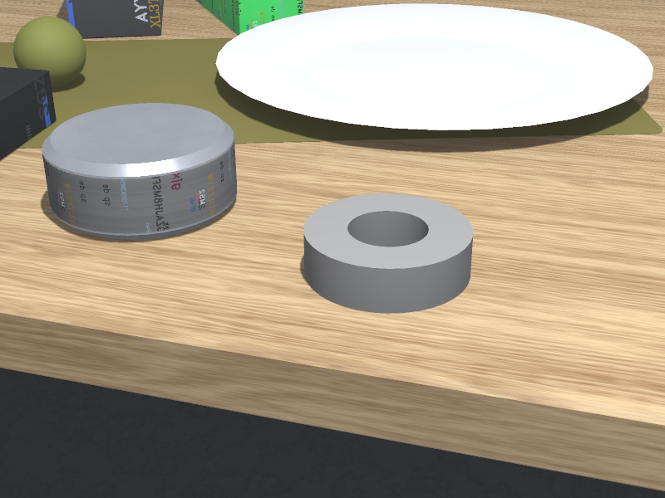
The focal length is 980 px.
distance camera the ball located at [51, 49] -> Close to 576 millimeters.
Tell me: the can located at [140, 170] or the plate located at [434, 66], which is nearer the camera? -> It's the can.
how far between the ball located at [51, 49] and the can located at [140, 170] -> That's roughly 212 millimeters.
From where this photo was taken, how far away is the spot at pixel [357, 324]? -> Roughly 358 millimeters.
